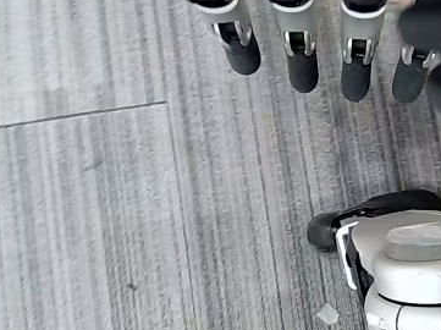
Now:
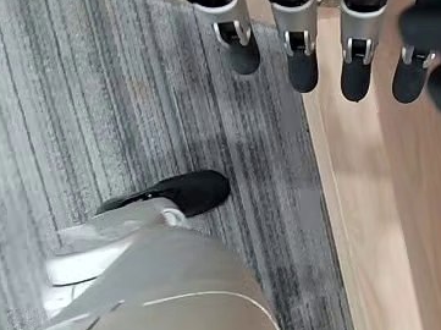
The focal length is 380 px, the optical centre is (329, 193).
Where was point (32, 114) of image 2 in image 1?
[261, 126]
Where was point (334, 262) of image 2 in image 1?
out of view
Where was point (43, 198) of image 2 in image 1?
[261, 208]
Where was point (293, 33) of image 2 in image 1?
on the gripper
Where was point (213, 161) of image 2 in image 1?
[426, 181]
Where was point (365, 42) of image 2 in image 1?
on the gripper
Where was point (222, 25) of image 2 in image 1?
on the gripper
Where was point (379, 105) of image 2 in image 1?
out of view
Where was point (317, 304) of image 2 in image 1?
out of view
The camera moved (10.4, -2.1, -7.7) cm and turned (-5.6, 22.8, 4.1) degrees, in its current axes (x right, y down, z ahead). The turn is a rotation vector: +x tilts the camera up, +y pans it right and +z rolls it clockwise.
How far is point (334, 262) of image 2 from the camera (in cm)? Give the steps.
Same point in image 1: out of view, so can't triangulate
Estimated depth ≈ 69.3 cm
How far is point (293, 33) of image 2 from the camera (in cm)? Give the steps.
Same point in image 1: it moves with the camera, so can't triangulate
Estimated depth ≈ 16.5 cm
